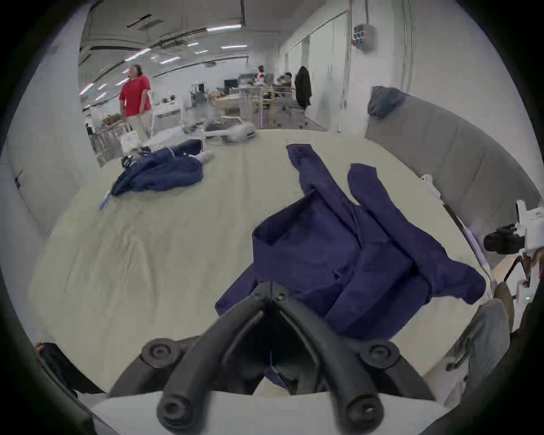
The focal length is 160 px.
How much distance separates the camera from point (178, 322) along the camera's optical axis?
183 mm

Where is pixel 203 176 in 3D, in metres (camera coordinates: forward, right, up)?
(0.469, -0.216, 0.133)

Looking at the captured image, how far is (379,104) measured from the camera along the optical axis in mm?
635

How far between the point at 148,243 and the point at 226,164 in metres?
0.35

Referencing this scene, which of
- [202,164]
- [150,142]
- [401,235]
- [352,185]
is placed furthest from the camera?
[150,142]

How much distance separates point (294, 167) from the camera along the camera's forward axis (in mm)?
508

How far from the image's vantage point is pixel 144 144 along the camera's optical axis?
1169 mm

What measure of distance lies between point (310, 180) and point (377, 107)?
0.78 m

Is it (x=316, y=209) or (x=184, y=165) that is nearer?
(x=316, y=209)

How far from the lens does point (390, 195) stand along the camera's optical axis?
1.385ft

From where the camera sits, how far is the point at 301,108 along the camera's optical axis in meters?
2.45

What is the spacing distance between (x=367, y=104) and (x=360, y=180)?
1.91 m

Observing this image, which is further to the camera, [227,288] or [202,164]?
[202,164]

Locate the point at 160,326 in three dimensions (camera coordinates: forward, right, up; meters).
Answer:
(0.172, -0.174, -0.169)

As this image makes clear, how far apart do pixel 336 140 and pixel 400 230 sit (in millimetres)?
666

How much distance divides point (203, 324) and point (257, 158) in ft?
1.71

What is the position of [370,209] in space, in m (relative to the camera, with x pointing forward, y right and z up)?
(0.352, 0.243, 0.021)

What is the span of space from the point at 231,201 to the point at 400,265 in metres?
0.39

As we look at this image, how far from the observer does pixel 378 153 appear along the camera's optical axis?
2.263 feet

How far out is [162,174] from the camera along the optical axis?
41.8 centimetres

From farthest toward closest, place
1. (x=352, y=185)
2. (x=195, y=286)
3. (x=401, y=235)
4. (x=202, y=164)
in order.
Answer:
(x=202, y=164) → (x=352, y=185) → (x=401, y=235) → (x=195, y=286)

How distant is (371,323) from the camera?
0.539 ft

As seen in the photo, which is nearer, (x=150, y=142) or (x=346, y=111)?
(x=150, y=142)
